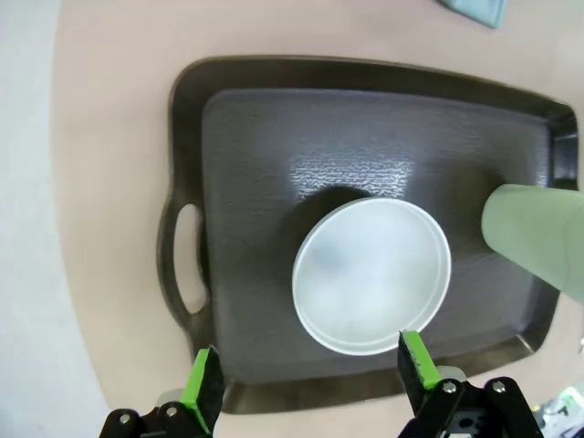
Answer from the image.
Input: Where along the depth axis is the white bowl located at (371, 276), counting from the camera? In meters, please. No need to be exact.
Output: 0.26
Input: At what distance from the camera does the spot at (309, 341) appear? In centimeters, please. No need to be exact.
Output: 28
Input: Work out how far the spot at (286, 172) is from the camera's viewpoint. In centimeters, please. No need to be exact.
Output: 25
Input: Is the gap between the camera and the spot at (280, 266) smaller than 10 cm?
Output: No.
